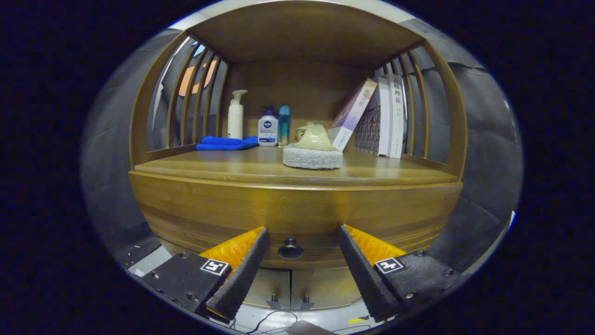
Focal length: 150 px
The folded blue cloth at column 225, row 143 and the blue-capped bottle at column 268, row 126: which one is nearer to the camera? the folded blue cloth
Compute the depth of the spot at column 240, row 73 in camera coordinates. approximately 390 mm
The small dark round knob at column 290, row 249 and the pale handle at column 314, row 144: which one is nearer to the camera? the small dark round knob
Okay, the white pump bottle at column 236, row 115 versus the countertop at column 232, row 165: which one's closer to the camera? the countertop
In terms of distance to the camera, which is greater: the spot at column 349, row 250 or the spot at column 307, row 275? the spot at column 307, row 275
